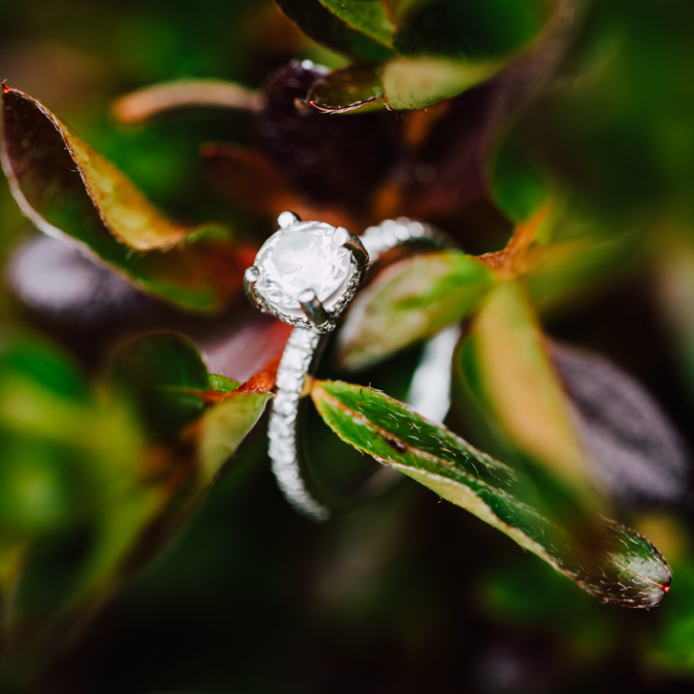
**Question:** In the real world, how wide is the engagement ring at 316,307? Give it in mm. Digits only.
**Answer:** 18

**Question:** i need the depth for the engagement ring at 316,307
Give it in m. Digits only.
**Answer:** 0.082

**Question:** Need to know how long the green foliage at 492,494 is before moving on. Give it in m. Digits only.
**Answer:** 0.024

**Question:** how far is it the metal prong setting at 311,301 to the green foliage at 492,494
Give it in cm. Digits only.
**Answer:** 1.5

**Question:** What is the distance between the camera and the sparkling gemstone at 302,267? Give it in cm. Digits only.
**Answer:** 8.3

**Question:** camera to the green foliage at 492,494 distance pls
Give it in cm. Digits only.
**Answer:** 7.8

